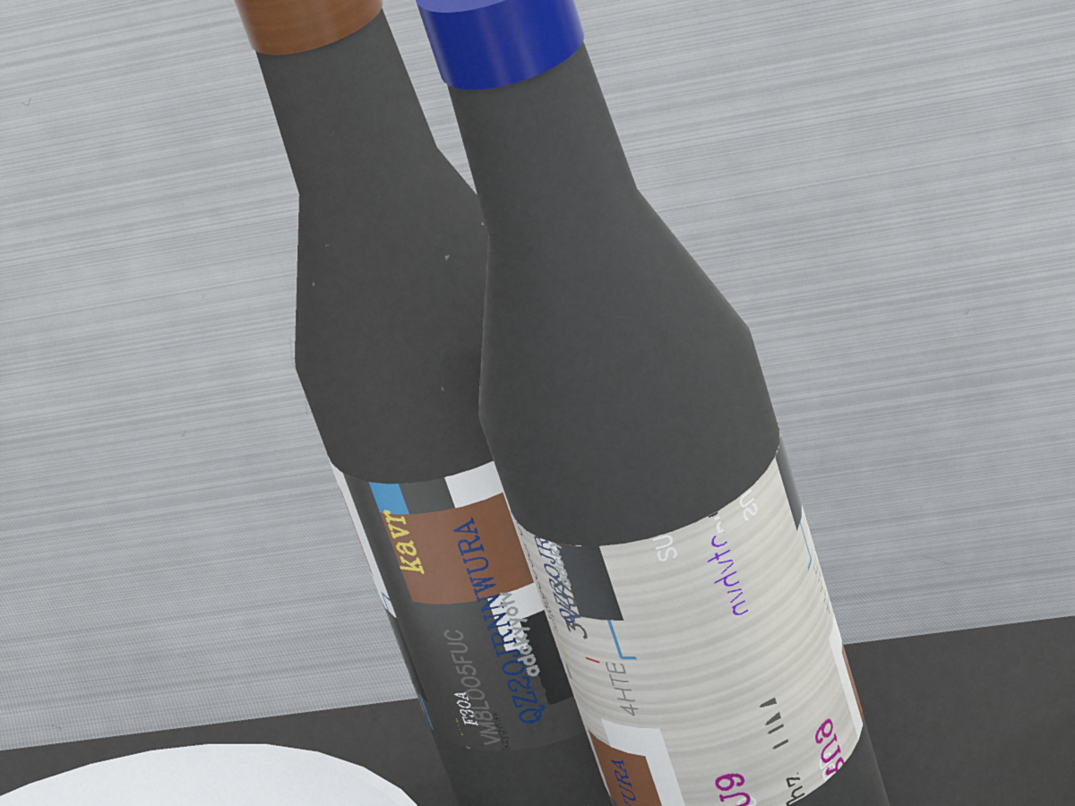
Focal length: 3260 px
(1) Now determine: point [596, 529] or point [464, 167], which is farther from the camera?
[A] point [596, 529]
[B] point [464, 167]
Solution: B
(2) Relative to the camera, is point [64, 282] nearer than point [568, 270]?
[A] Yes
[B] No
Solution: B
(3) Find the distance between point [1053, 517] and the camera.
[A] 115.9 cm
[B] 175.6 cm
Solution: A
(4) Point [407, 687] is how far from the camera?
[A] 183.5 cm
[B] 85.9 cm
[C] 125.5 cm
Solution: C
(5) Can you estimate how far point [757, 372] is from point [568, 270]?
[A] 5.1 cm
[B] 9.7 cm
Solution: A
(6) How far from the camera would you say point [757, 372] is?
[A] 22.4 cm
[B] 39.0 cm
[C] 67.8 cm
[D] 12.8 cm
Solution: C
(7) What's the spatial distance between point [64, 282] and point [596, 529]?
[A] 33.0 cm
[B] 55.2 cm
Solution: B
